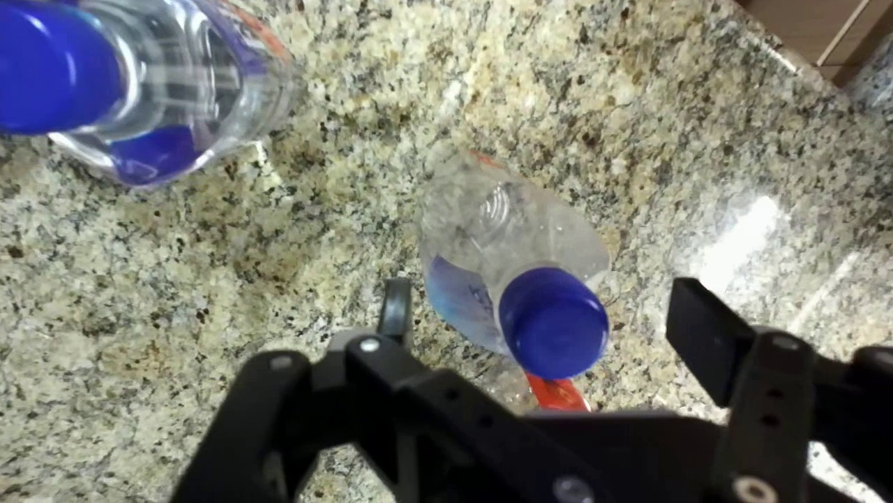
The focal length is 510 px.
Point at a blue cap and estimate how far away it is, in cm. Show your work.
Position in the image: (553, 316)
Endpoints: (520, 274), (584, 370)
Span in the image = √((584 - 520)² + (370 - 274)²) = 115 px
True span ≈ 3.4 cm
Distance from the camera = focal length · true span / span in the image = 510 · 3.4 / 115 = 15.1 cm
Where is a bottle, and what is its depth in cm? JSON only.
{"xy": [153, 81], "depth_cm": 14.0}
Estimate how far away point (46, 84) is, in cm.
11.3
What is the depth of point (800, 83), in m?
0.316
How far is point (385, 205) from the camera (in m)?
0.311
